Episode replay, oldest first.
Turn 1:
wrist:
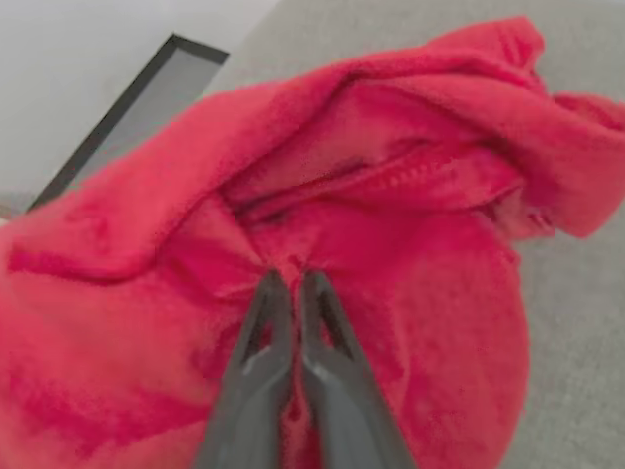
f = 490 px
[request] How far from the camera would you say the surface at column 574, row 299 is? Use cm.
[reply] about 20.1 cm
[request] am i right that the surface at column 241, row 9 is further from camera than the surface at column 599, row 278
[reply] yes
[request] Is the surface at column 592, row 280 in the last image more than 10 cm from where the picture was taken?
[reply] yes
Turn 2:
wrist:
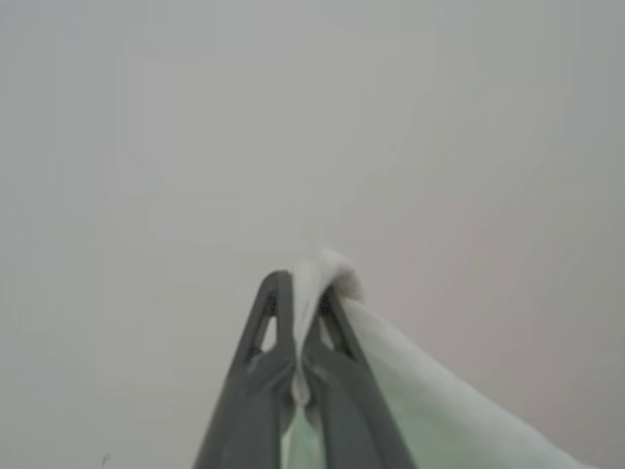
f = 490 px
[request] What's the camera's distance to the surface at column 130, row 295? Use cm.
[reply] about 39.5 cm
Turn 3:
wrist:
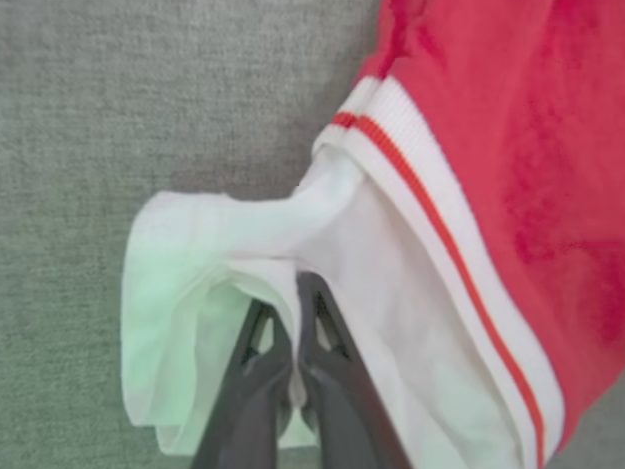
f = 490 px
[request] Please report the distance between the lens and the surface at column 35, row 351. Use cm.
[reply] about 10.8 cm
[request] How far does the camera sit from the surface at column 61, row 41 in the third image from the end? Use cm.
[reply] about 59.2 cm
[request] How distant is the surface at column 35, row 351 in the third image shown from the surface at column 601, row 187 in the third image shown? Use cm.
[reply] about 15.4 cm
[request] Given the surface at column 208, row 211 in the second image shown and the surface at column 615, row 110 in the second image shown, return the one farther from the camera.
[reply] the surface at column 615, row 110 in the second image shown
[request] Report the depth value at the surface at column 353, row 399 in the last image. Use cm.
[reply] about 7.3 cm
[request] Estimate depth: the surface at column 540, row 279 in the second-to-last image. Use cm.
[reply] about 47.4 cm
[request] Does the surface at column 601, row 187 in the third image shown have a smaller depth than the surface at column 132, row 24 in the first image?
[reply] yes
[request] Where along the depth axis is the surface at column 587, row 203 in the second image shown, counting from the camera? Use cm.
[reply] about 47.6 cm
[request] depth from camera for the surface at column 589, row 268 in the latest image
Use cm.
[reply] about 14.8 cm
